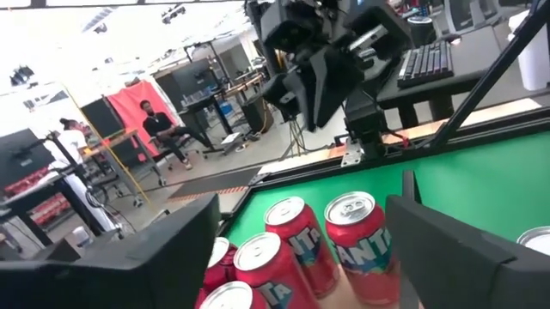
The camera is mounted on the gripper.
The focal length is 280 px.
fingertips to the cans located at (361,245) along approach axis: 134 mm
the cans located at (361,245) sideways correction: right 73 mm
